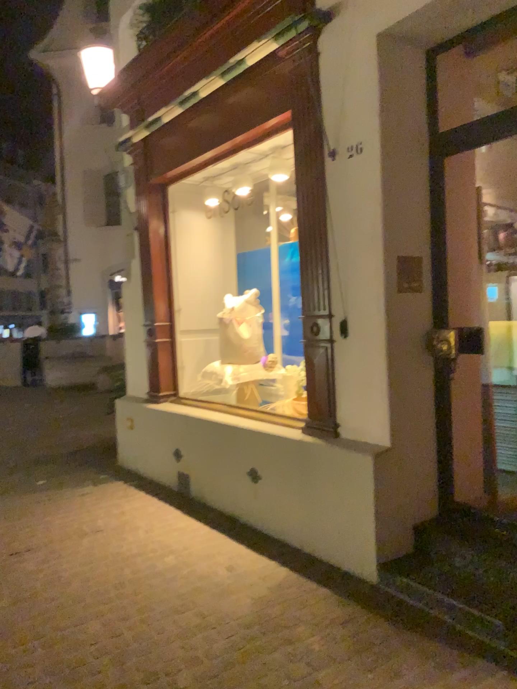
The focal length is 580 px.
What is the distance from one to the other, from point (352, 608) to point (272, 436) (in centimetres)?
126

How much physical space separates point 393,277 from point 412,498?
4.06 ft

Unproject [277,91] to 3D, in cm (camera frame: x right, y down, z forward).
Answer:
(13, -161, 379)

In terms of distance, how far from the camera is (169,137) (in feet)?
16.3

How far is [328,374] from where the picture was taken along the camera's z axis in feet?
12.0

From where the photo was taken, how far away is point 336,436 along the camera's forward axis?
137 inches

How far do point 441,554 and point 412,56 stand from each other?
2.65m

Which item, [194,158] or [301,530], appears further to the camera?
[194,158]

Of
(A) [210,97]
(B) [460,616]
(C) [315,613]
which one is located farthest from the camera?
(A) [210,97]

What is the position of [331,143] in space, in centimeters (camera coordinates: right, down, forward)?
(43, -114, 338)

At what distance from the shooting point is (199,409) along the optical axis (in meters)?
4.84

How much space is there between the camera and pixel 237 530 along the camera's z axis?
3.93 metres

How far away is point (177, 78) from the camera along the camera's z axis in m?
4.62

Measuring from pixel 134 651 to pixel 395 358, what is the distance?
1.93 m

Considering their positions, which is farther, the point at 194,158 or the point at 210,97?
the point at 194,158

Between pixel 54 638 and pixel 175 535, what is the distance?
47.7 inches

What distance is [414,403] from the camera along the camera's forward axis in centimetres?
324

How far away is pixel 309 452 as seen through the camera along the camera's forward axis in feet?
11.5

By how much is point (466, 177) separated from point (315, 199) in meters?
0.91

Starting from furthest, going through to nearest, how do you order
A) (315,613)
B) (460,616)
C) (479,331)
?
(479,331) → (315,613) → (460,616)

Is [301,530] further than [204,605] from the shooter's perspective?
Yes

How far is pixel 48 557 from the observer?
12.0ft

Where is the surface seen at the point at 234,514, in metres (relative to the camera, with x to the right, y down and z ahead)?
(-0.17, 1.31, 4.24)
